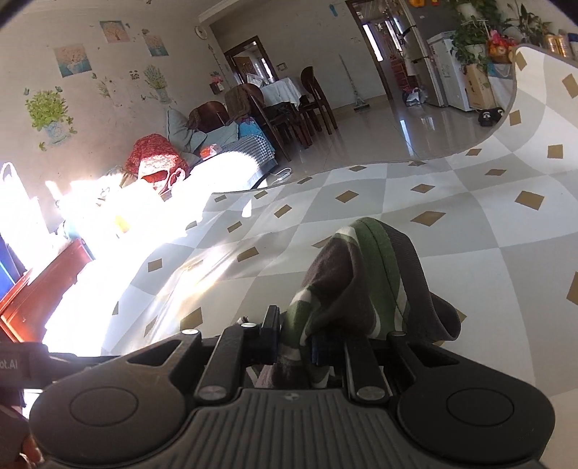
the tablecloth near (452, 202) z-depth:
0.37 m
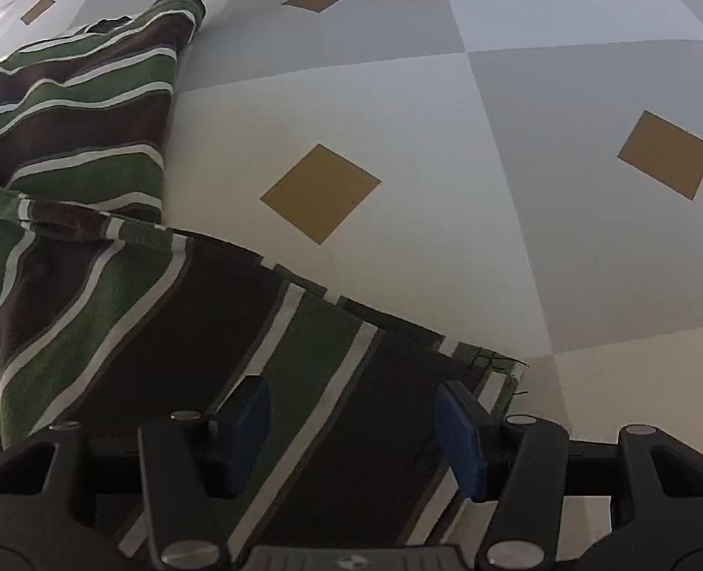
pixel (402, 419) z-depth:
0.18 m
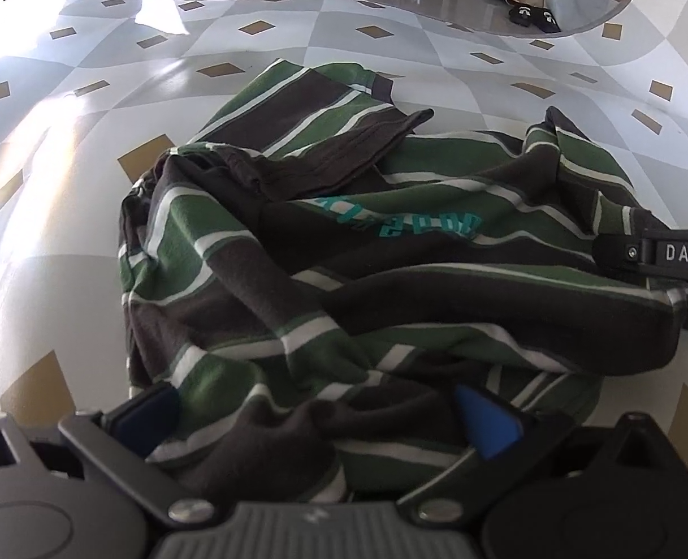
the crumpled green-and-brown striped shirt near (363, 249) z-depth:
0.19 m
